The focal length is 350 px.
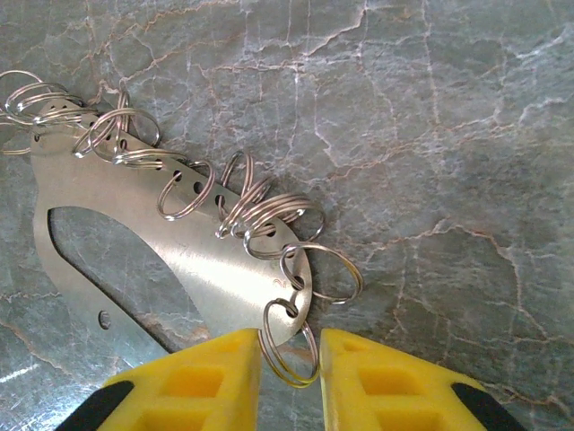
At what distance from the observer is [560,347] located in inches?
2.95

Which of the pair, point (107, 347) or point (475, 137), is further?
point (107, 347)

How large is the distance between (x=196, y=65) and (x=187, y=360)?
3.64 inches

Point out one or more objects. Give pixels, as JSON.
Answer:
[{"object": "keyring", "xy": [248, 214]}]

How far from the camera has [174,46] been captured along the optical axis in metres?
0.121

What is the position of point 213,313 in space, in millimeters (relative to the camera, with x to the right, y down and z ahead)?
(-25, 34, 116)

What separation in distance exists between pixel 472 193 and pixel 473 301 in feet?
0.083

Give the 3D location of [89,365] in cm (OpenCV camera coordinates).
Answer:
(-8.6, 6.5, 14.9)

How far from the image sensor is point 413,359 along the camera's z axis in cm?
7.2

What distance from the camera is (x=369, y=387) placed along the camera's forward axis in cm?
7.2

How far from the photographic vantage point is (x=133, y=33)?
131 millimetres

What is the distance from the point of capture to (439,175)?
8.5cm

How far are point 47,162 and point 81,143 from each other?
0.028m

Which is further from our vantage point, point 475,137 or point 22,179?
point 22,179

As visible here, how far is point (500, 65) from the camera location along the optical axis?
3.07 inches

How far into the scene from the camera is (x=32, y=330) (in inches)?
6.61

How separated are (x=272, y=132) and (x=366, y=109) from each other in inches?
1.13
